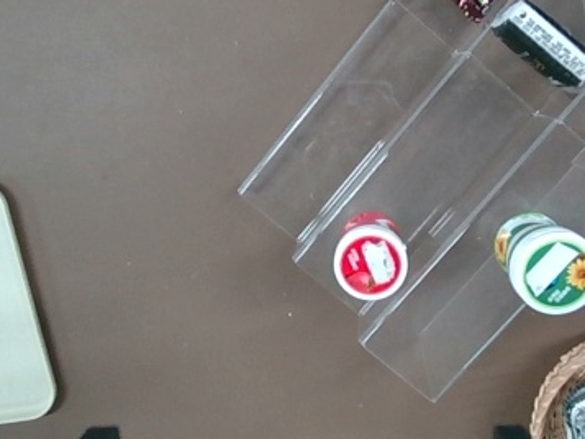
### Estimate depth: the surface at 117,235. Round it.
26 in

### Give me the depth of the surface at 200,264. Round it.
26 in

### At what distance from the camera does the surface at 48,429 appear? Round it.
29 in

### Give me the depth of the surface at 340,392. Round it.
26 in

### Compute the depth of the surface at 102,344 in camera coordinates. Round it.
27 in

